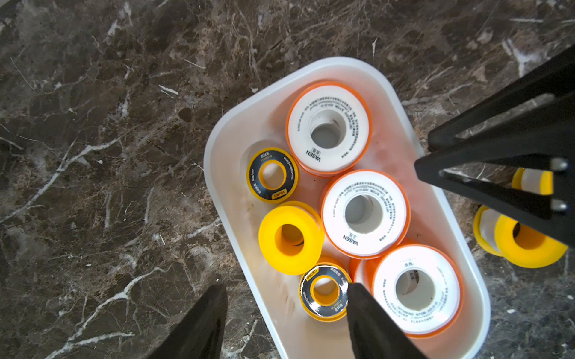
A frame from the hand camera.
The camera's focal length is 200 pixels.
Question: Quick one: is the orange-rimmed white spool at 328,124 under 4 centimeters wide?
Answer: no

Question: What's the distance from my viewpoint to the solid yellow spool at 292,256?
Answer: 7.1 inches

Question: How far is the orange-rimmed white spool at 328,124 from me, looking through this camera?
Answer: 7.5 inches

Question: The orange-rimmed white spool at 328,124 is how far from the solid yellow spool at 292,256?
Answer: 4.7 inches

